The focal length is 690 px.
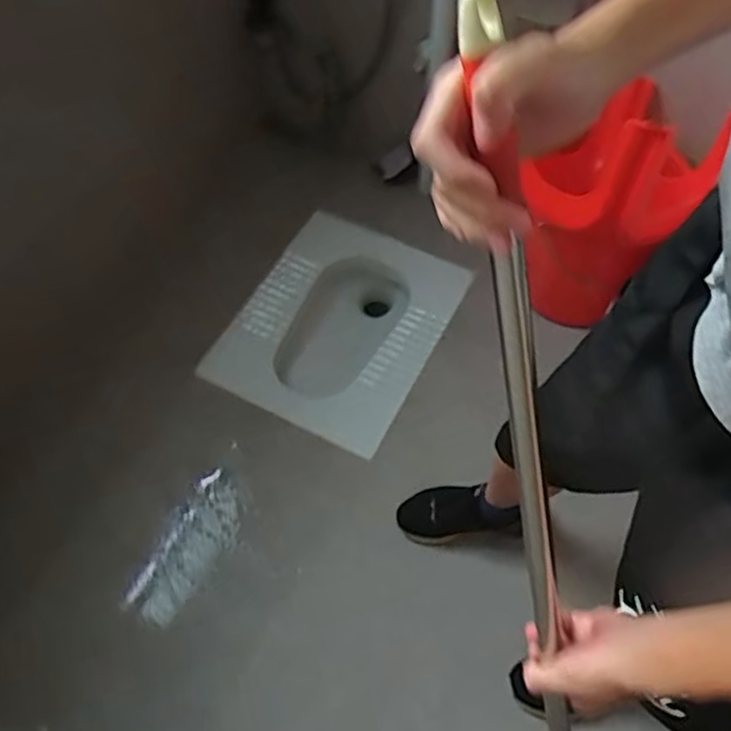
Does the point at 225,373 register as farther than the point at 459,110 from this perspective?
Yes

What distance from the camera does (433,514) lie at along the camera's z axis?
134.2 centimetres

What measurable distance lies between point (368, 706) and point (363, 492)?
40.6 cm

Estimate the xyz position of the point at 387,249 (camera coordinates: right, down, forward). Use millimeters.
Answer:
(57, -293, 1742)

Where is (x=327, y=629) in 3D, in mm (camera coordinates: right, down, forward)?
(-76, 532, 1392)

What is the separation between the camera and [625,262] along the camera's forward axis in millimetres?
1365

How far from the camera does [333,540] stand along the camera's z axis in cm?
143.0

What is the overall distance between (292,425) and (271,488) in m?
0.16

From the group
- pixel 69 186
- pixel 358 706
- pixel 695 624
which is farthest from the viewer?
pixel 69 186

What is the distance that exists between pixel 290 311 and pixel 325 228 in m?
0.24

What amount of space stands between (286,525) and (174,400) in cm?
77.6

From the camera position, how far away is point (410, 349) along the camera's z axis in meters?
1.64

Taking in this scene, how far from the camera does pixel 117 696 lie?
130.4cm

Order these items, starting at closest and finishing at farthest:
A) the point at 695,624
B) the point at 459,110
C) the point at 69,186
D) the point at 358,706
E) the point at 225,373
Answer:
1. the point at 459,110
2. the point at 695,624
3. the point at 358,706
4. the point at 225,373
5. the point at 69,186

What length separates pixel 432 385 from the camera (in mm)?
1564

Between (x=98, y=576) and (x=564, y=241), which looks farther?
(x=98, y=576)

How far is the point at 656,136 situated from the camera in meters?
1.09

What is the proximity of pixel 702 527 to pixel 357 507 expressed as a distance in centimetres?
95.8

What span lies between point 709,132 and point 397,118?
88.7 cm

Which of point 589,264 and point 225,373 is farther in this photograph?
point 225,373

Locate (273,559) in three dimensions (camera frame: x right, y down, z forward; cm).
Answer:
(-18.5, 39.4, 140.3)

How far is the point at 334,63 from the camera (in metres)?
1.73

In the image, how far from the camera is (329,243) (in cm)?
174.2
